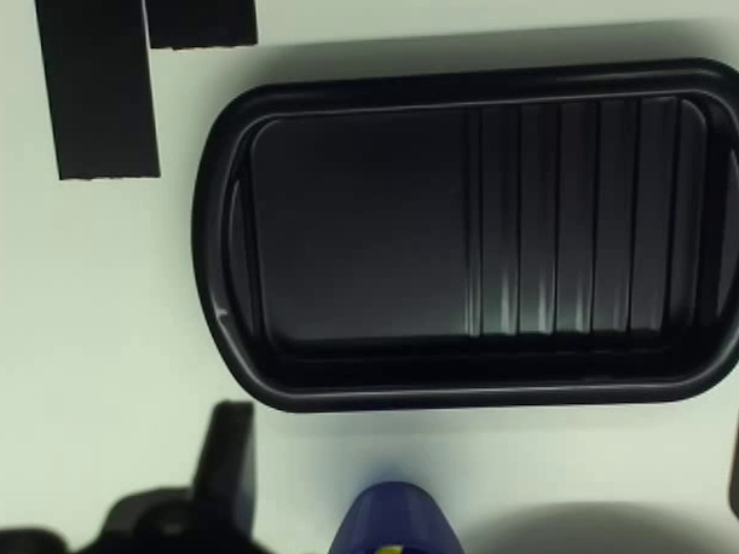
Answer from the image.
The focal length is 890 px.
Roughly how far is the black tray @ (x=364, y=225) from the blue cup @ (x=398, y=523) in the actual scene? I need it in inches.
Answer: 5.5
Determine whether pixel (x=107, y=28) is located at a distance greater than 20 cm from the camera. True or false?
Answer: true
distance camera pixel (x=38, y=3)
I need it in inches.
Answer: 15.9
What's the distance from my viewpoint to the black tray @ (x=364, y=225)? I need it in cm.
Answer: 42.3
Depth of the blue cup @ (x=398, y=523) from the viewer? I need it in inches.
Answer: 16.1
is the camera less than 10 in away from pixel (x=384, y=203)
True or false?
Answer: false
